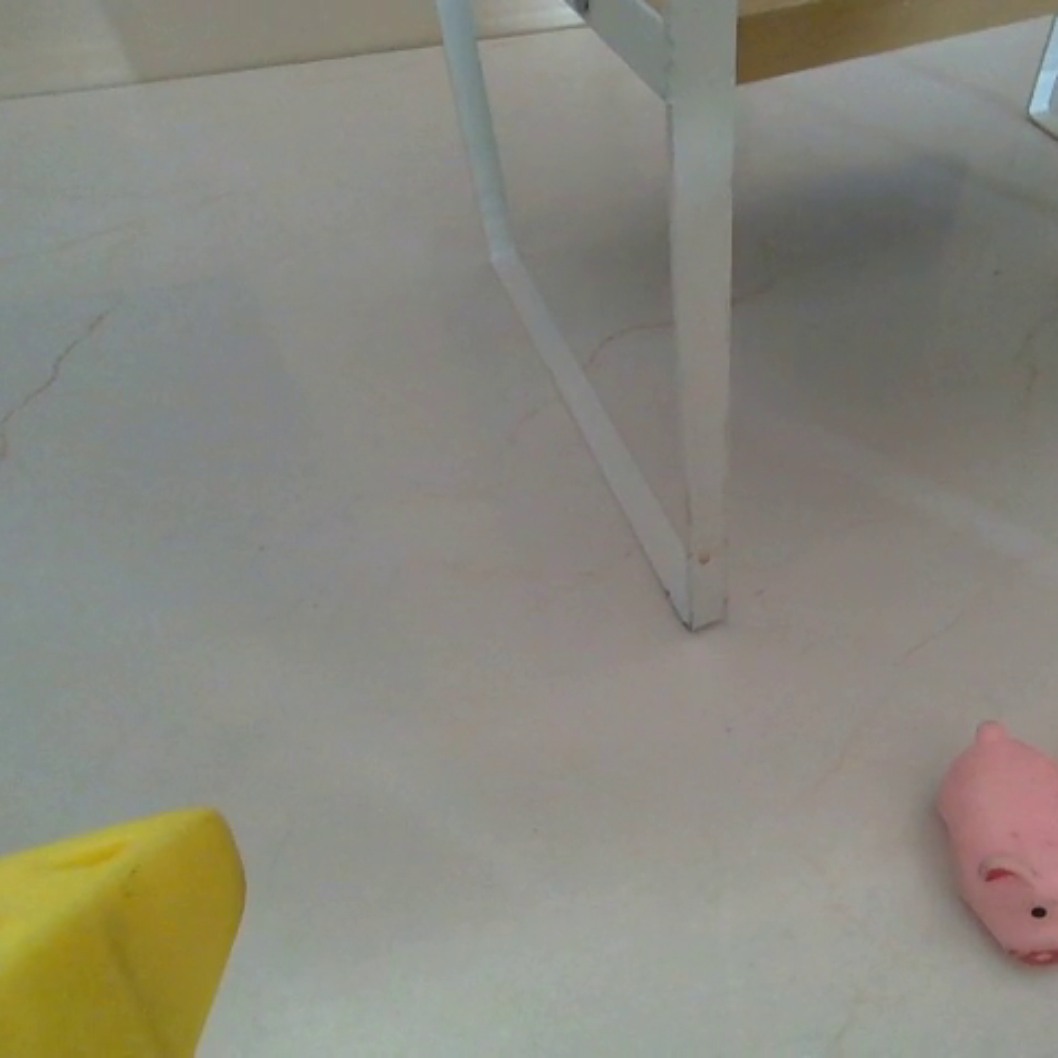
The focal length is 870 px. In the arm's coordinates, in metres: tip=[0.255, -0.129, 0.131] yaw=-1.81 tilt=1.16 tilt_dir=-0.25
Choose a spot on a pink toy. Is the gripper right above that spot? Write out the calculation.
Pink toy: at (1021, 838)
Spot straight below the gripper: below the image
Offset right in the image ≈ 0.078 m
Offset up in the image ≈ 0.035 m
Image right, in the arm's axes = (cos(yaw), sin(yaw)) = (cos(-1.81), sin(-1.81)) = (-0.237, -0.972)
Image up, in the arm's axes = (-sin(yaw), cos(yaw)) = (0.972, -0.237)
Move = offset right · image right + offset up · image up = 0.078 · (-0.237, -0.972) + 0.035 · (0.972, -0.237) = (0.016, -0.084) m
New position = tip + move = (0.255, -0.129) + (0.016, -0.084) = (0.271, -0.213) m
Distance to move = √(0.016² + (-0.084)²) = 0.086 m
Lined up (within 0.02 m)? 0.086 ≥ 0.02, so no
